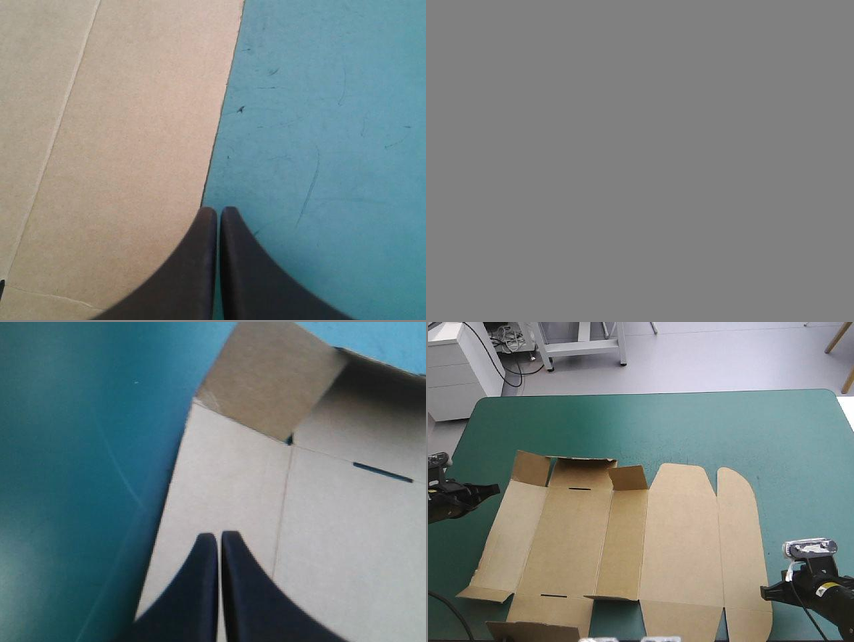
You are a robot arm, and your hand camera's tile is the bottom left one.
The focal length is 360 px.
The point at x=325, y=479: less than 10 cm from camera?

no

